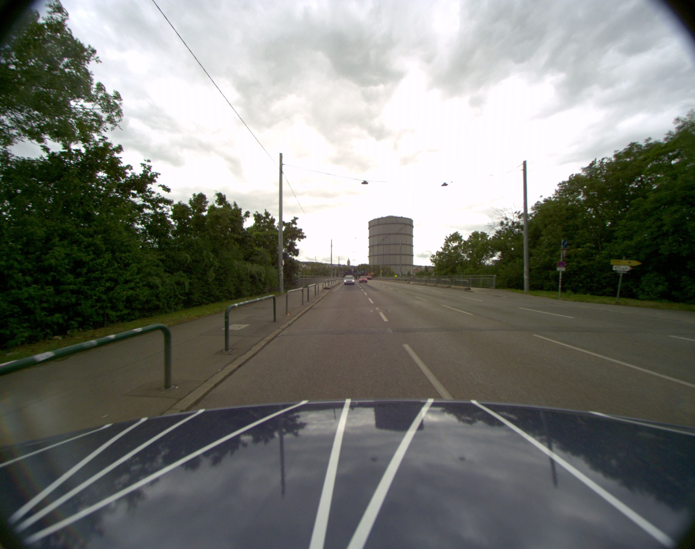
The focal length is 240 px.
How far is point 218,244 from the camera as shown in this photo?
37.9ft

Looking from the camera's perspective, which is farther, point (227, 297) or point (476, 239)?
point (476, 239)

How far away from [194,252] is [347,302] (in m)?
8.41

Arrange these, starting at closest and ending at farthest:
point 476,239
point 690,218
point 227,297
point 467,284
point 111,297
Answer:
point 111,297 < point 227,297 < point 690,218 < point 467,284 < point 476,239

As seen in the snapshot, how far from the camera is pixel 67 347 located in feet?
17.8

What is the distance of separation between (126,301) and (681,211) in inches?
1042

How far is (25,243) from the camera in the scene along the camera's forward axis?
496 centimetres

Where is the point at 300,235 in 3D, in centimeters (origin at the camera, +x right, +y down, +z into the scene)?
(-515, -441, 2591)

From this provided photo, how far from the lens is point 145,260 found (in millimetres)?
7753

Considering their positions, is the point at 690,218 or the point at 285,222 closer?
the point at 690,218

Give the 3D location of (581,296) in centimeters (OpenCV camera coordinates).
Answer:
(1673, 136, 1753)

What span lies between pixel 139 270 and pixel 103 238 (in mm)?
1377

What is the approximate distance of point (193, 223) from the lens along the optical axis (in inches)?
427

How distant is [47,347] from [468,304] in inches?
617

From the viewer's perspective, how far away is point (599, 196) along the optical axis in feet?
76.1

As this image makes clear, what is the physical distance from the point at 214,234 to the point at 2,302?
7.36 meters

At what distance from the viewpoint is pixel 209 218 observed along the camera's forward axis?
12620 millimetres

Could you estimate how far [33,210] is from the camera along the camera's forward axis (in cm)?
553

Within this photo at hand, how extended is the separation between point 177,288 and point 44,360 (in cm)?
550

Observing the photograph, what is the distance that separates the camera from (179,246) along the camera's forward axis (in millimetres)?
11097

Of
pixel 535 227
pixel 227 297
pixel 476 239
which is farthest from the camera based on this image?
pixel 476 239

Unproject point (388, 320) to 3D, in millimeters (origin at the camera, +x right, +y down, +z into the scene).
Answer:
(1428, 1578, 8867)

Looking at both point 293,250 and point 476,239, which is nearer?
point 293,250
